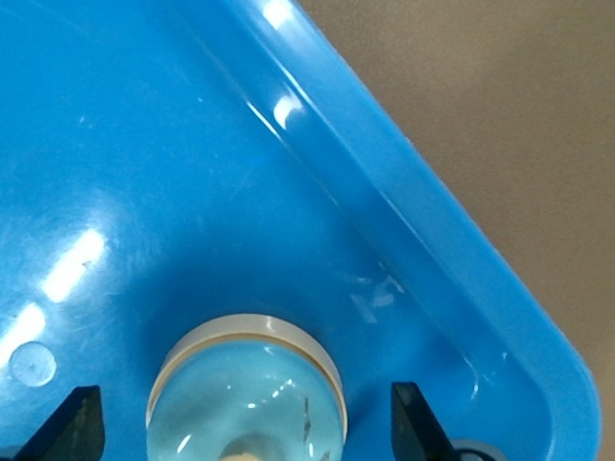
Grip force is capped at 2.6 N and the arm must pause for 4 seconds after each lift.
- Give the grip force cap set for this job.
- The grip force is capped at 2.6 N.
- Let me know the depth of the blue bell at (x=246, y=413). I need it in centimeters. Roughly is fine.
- 14 cm.
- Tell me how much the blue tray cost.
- Can't tell from the photo
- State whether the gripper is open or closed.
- Open, fingers apart
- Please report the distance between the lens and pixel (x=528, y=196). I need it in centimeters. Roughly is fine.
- 17 cm.
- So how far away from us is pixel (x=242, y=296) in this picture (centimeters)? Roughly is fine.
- 16 cm.
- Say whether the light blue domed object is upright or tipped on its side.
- It is upright, with its dome facing the camera.
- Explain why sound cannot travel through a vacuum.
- Sound needs a material such as air or water to carry its vibrations, and a vacuum has none.
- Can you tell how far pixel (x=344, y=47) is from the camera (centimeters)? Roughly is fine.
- 15 cm.
